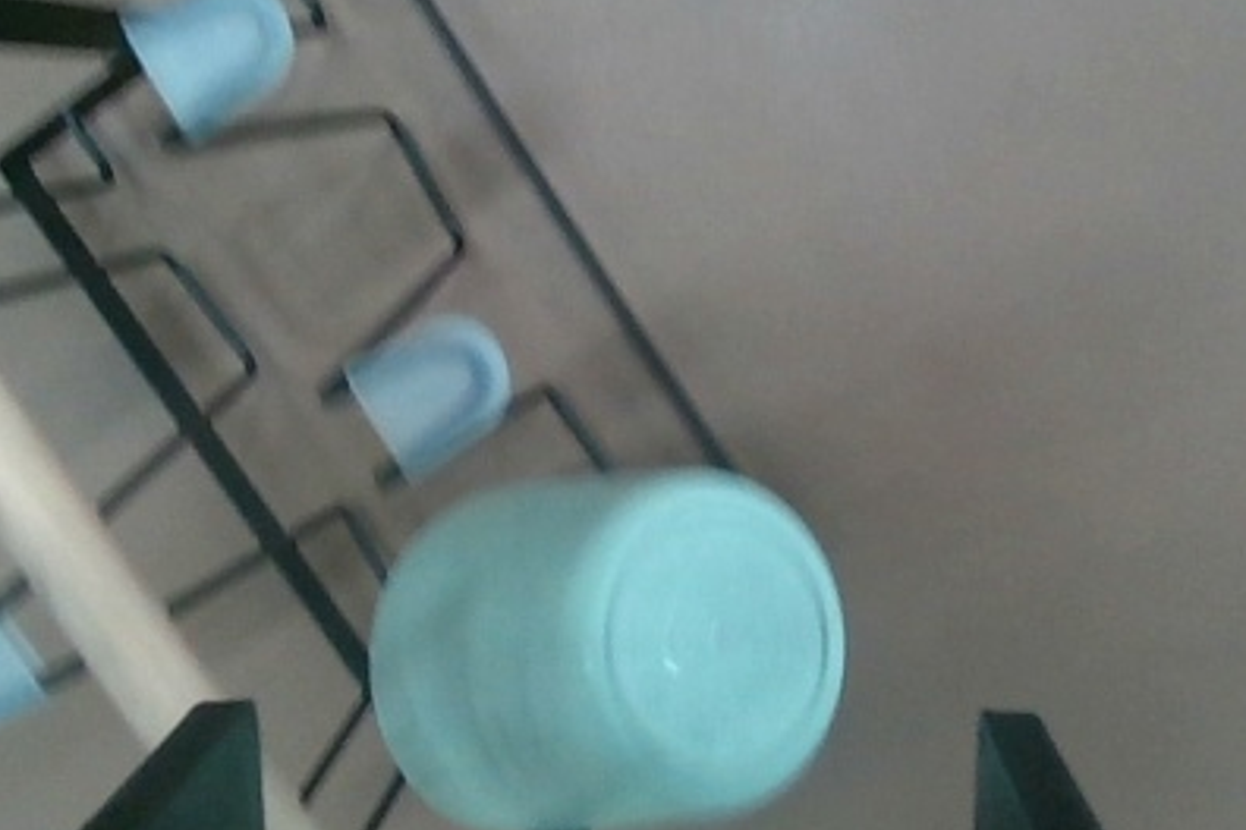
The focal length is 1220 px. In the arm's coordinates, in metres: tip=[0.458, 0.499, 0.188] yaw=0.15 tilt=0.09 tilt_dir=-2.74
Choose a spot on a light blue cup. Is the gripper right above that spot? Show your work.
Light blue cup: pixel (608, 652)
Going straight down, the gripper lands at: (669, 596)
Gap right in the image ≈ -0.010 m
Gap up in the image ≈ -0.008 m
Image right, in the arm's axes = (cos(yaw), sin(yaw)) = (cos(0.15), sin(0.15)) = (0.989, 0.149)
Image up, in the arm's axes = (-sin(yaw), cos(yaw)) = (-0.149, 0.989)
Move = gap right · image right + gap up · image up = -0.010 · (0.989, 0.149) + (-0.008) · (-0.149, 0.989) = (-0.009, -0.009) m
Target = tip + move = (0.458, 0.499) + (-0.009, -0.009) = (0.449, 0.490) m
Distance to move = √((-0.009)² + (-0.009)²) = 0.013 m
Lined up (within 0.02 m)? 0.013 < 0.02, so yes
